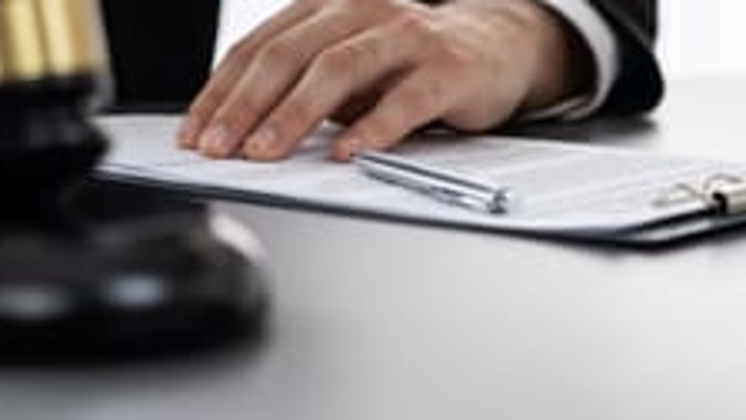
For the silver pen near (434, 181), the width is 0.01m.
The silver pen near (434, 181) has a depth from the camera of 1.38m.
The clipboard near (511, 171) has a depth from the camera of 1.45m.
